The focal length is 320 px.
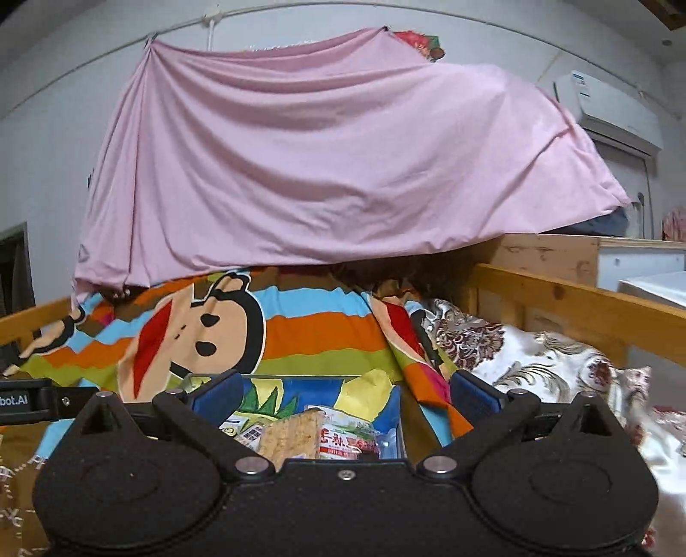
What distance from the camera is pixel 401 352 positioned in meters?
0.503

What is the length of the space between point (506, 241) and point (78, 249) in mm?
1170

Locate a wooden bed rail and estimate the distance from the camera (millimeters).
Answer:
(579, 303), 368 millimeters

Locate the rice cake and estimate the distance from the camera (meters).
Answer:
[295, 434], 0.321 meters

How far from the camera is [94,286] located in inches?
27.42

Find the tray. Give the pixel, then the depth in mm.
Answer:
(398, 411), 389 mm

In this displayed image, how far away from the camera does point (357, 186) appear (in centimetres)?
66.2

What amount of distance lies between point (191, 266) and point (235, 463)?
78.4cm

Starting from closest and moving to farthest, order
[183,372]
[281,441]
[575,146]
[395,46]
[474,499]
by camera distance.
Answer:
[474,499] → [281,441] → [183,372] → [575,146] → [395,46]

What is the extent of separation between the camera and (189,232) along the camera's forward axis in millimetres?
782

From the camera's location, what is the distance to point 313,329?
588 millimetres

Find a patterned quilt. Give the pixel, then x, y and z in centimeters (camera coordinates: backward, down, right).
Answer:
(536,364), at (-36.0, 9.1, 24.7)

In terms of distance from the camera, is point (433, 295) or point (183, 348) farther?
point (433, 295)

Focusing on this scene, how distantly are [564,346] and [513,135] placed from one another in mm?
506

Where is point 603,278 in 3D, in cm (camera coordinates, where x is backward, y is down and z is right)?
(-36.1, -2.5, 37.9)

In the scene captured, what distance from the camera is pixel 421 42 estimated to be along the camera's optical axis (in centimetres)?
94.8

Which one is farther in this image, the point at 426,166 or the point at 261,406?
the point at 426,166

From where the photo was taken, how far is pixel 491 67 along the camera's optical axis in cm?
64.0

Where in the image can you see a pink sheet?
(325,162)

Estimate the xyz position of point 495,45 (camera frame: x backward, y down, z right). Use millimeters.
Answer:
(-981, -1115, 660)

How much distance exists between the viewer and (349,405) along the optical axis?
460 mm

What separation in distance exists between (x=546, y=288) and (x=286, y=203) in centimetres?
58.1
